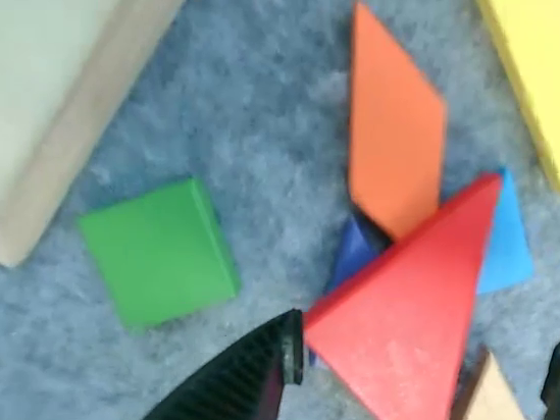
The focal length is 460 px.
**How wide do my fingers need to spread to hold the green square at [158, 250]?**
About 35 millimeters.

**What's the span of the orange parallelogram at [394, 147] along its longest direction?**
About 52 millimeters.

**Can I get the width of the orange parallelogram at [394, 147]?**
About 25 millimeters.

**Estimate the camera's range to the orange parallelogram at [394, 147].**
About 123 millimeters.

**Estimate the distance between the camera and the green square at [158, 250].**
About 128 millimeters.

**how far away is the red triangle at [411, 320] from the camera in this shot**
About 130 millimeters.

